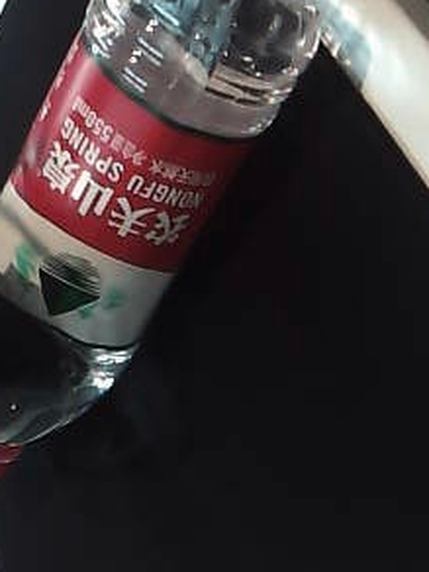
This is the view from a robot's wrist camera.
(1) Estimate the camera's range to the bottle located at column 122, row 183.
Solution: The bottle located at column 122, row 183 sits about 262 mm away.
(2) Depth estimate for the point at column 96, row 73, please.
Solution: I'd say 254 mm.
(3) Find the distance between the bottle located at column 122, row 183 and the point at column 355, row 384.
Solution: Close to 89 mm.
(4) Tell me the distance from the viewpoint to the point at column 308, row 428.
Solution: About 272 mm.
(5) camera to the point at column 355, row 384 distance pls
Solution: Close to 260 mm.
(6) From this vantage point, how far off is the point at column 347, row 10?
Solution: Depth: 279 mm.
